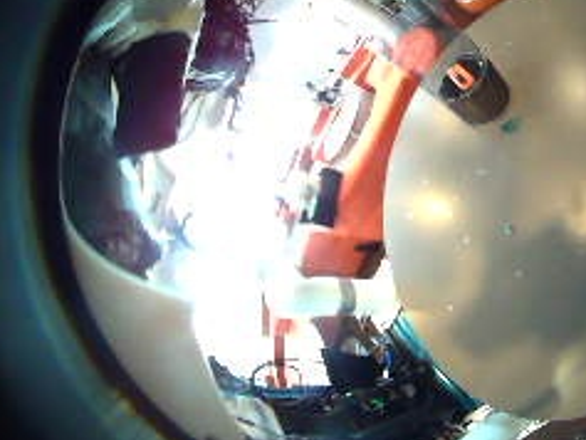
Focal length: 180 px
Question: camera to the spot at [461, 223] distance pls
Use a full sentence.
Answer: The camera sees the spot at [461, 223] at a depth of 0.22m.

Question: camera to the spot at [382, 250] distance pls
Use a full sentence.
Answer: The camera sees the spot at [382, 250] at a depth of 1.56m.

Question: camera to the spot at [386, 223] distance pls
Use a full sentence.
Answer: The camera sees the spot at [386, 223] at a depth of 0.44m.

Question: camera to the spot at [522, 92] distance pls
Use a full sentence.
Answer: The camera sees the spot at [522, 92] at a depth of 0.08m.

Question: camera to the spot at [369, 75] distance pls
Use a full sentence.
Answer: The camera sees the spot at [369, 75] at a depth of 1.77m.

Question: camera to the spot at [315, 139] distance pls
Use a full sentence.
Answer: The camera sees the spot at [315, 139] at a depth of 3.70m.

